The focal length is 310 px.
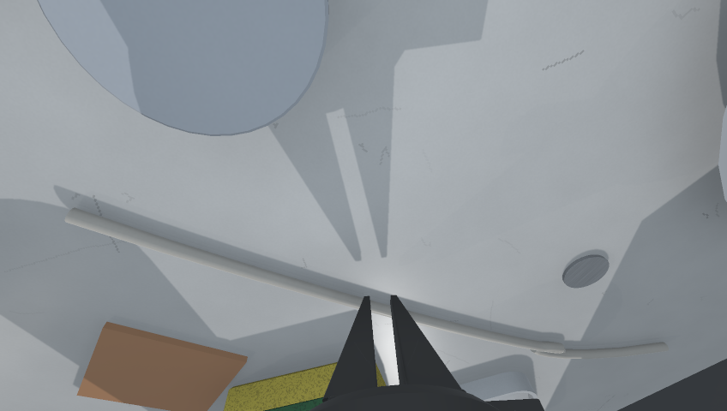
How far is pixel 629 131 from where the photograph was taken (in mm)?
117

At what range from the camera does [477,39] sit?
94 mm

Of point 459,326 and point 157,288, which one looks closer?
point 157,288

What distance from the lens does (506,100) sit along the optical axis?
0.347 ft

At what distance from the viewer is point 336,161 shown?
0.370 feet

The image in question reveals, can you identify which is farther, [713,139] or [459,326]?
[459,326]

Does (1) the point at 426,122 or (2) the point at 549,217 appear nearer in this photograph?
(1) the point at 426,122

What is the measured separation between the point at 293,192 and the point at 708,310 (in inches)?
10.34

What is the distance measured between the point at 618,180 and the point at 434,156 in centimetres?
8.2

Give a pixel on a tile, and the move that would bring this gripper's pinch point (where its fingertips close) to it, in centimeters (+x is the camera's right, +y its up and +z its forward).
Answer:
(157, 371), offset (-12.0, -4.8, 2.7)

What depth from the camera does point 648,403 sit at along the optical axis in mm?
450

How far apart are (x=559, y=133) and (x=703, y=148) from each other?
0.07 meters

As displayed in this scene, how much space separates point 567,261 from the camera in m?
0.15

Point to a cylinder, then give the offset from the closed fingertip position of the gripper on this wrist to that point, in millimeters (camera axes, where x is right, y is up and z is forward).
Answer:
[197,56], offset (-40, 72, -82)

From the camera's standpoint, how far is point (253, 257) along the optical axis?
13.5 cm

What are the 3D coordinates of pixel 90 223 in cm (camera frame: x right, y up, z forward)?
(-9.9, -0.7, 11.2)

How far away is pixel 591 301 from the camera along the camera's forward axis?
176 mm

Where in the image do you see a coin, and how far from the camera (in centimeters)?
(585, 271), 15.7 centimeters

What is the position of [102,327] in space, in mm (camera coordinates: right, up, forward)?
(-127, -59, 151)

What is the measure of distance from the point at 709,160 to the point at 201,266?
0.717 feet
